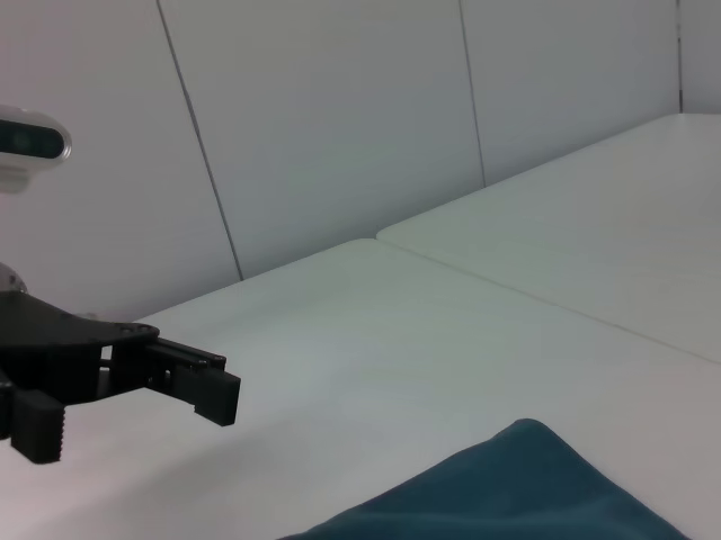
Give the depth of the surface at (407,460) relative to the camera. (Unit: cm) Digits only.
44.9
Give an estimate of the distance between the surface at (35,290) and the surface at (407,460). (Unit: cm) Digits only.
51.6
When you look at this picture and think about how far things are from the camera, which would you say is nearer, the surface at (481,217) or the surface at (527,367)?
surface at (527,367)
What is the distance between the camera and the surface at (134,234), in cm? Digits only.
79.7
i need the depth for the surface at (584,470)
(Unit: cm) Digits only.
40.8
